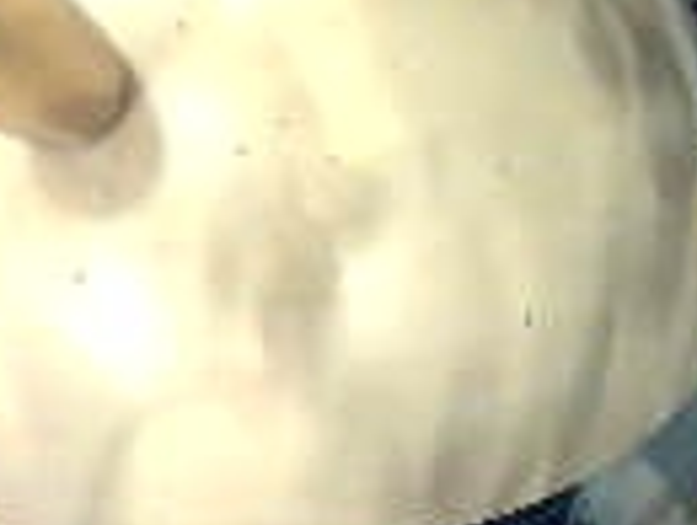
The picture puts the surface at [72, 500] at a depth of 0.285 m.
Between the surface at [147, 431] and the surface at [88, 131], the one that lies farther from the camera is the surface at [147, 431].
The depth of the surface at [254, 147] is 0.297 m.
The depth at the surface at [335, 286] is 0.321 m.
